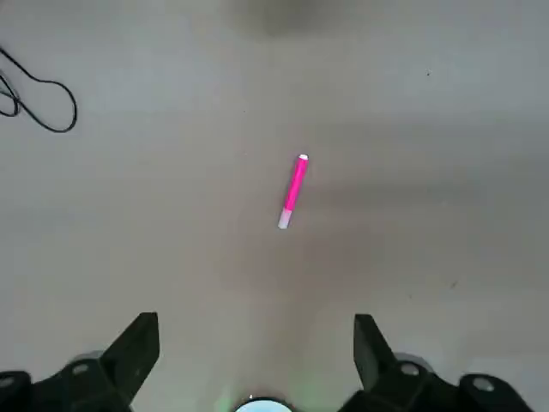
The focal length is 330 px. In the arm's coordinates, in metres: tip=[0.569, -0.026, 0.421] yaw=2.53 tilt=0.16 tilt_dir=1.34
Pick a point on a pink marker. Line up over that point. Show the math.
Pink marker: pixel (302, 162)
Going straight down, the gripper lands at: (260, 173)
Gap right in the image ~ 0.070 m
Gap up in the image ~ 0.019 m
Image right, in the arm's axes = (cos(yaw), sin(yaw)) = (cos(2.53), sin(2.53)) = (-0.819, 0.574)
Image up, in the arm's axes = (-sin(yaw), cos(yaw)) = (-0.574, -0.819)
Move = gap right * image right + gap up * image up = 0.070 * (-0.819, 0.574) + 0.019 * (-0.574, -0.819) = (-0.068, 0.025) m
Goal = tip + move = (0.569, -0.026) + (-0.068, 0.025) = (0.501, -0.001) m
Length of the move = sqrt((-0.068)**2 + 0.025**2) = 0.072 m
Lined up before moving (within 0.02 m)? 0.072 >= 0.02, so no
